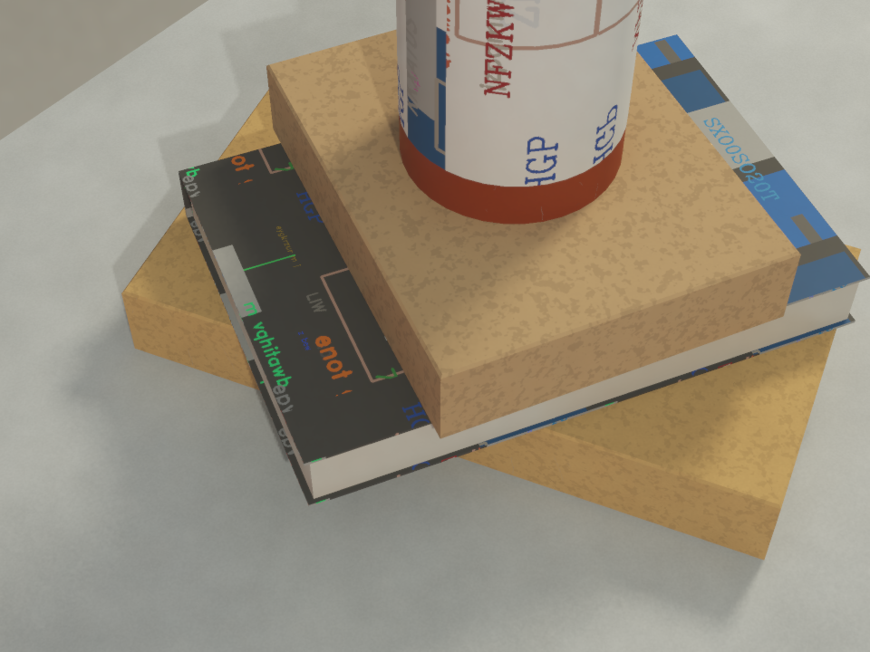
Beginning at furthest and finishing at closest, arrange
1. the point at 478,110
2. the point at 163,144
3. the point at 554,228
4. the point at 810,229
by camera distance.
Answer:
the point at 163,144, the point at 810,229, the point at 554,228, the point at 478,110

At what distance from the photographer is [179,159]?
554 millimetres

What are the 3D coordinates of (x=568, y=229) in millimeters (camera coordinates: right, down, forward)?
(38, -27, 422)

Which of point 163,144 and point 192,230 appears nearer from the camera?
point 192,230

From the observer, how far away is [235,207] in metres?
0.467

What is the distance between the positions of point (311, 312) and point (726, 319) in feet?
0.394

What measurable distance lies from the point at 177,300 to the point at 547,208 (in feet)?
0.414

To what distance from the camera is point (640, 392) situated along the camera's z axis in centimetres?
44.7

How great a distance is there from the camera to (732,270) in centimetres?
41.3

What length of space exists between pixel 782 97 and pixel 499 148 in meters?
0.214

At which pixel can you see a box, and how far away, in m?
(532, 282), 0.410 m

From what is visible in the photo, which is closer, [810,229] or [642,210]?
[642,210]

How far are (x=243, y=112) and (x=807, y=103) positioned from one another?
216 millimetres

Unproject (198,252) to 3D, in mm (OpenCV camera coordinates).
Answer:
(-76, -24, 484)

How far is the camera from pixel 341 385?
0.423 meters

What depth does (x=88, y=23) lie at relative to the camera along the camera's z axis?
1.876 meters

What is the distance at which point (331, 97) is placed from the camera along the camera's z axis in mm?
458

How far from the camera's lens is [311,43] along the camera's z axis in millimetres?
596
